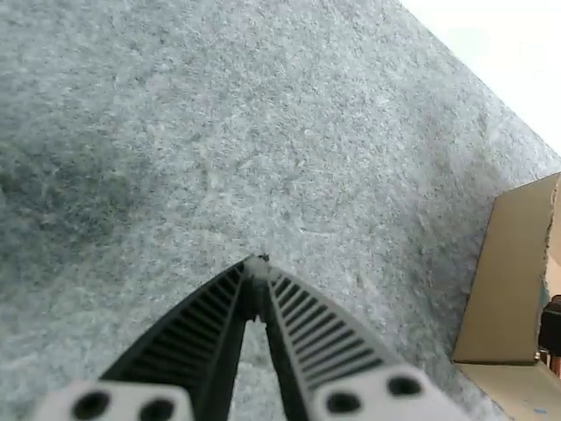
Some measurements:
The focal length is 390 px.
Along the viewing direction, how far away is the surface at (x=139, y=56)? No need to be exact. Reply in plain English.
Answer:
It's about 20 centimeters away.
In this image, which is closer: the surface at (x=302, y=261) or the surface at (x=309, y=135)? Reply in plain English.
Answer:
The closer one is the surface at (x=302, y=261).
Now determine: the surface at (x=274, y=163) or the surface at (x=60, y=103), which is farther from the camera? Reply in plain English.
Answer:
The surface at (x=274, y=163) lies farther out.
